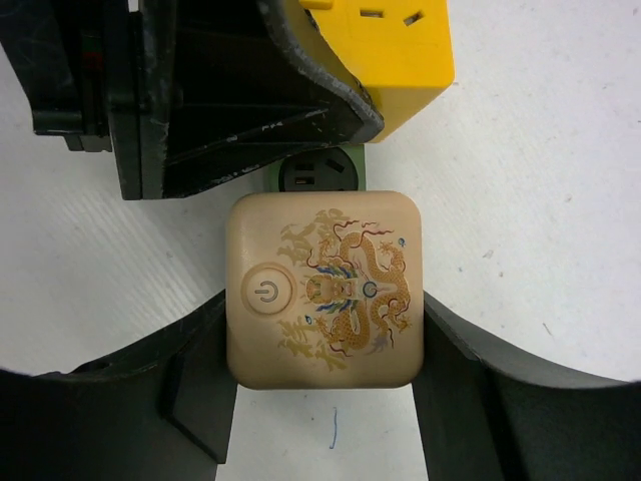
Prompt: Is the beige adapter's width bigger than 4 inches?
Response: No

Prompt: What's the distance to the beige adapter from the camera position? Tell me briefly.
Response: The depth of the beige adapter is 4.3 inches.

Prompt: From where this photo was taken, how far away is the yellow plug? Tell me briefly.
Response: The yellow plug is at a depth of 4.7 inches.

